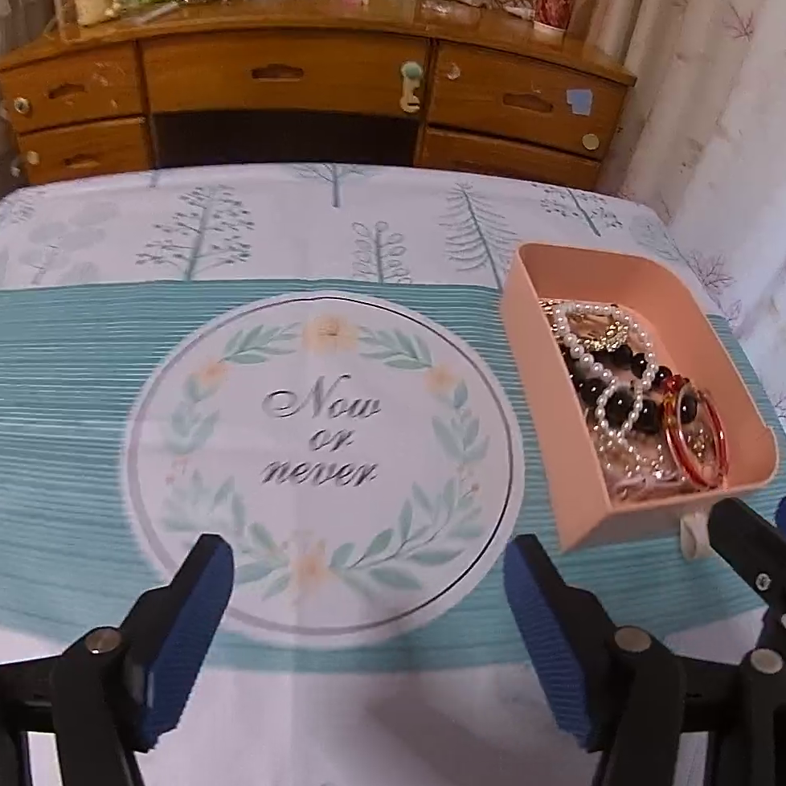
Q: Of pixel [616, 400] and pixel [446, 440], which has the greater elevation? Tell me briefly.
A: Pixel [616, 400] is higher.
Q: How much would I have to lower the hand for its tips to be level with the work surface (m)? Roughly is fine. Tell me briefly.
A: I'd estimate 0.08 m.
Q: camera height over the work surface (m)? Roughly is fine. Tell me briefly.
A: It's 0.21 m up.
